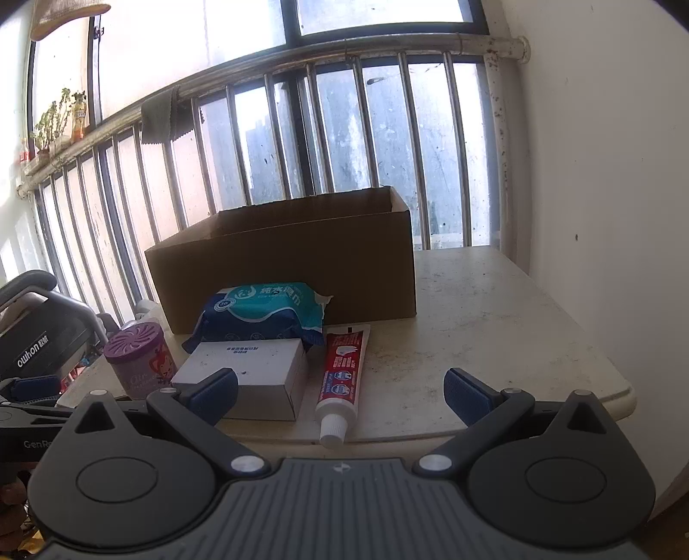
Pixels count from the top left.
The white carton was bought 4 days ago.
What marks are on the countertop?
Faint brownish stains and smudges
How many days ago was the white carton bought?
The white carton was bought 4 days ago.
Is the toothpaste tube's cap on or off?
The toothpaste tube's cap is on.
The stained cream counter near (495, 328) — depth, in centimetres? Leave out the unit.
28.7
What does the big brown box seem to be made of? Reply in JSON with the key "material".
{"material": "cardboard"}
